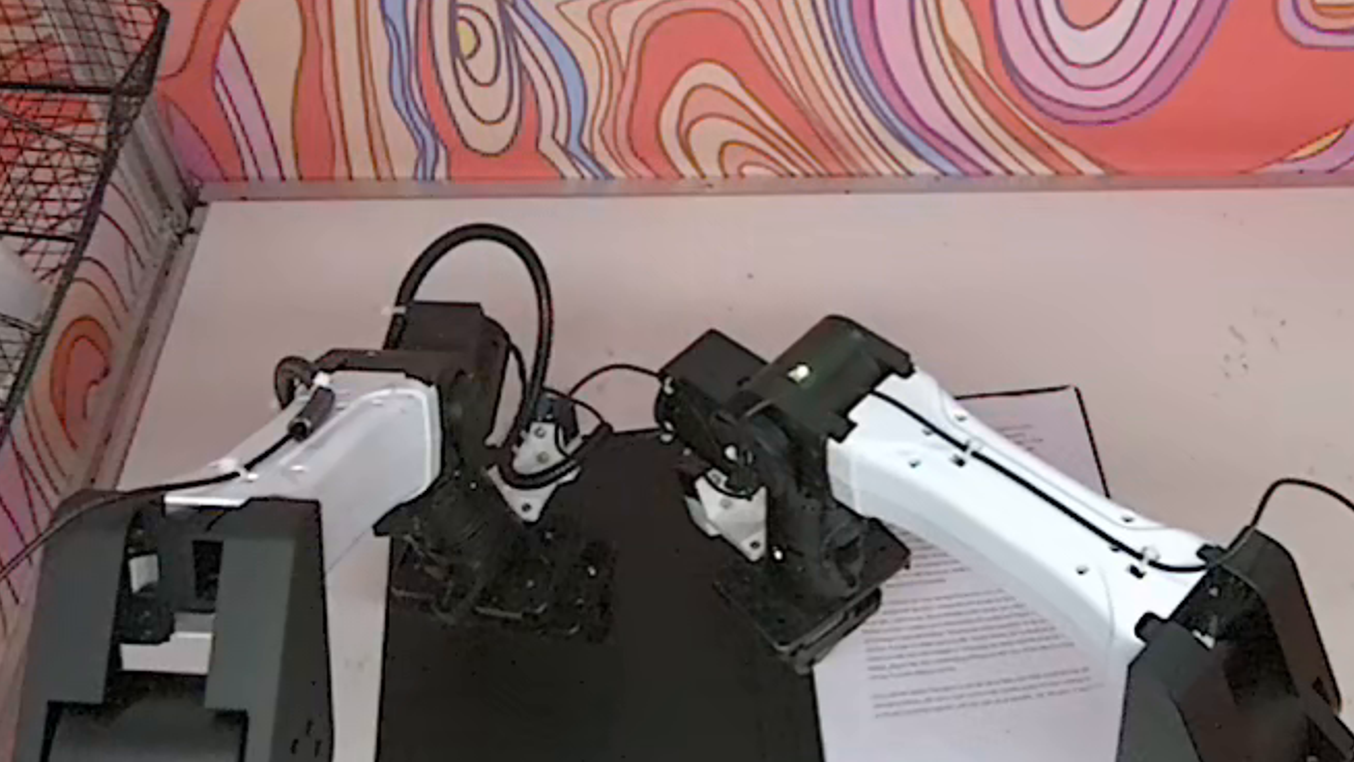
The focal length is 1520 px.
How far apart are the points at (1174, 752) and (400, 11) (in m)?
0.819
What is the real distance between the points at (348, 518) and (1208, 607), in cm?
37.2
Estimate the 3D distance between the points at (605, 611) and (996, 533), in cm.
35.2
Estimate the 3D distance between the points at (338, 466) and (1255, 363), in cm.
72.4
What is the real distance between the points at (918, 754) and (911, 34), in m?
0.553
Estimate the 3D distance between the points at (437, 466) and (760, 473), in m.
0.157
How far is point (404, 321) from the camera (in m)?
0.850
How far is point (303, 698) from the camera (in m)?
0.542
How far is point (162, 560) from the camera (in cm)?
56.2
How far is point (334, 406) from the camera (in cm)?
66.7
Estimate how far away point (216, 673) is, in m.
0.522
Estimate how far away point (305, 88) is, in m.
1.199
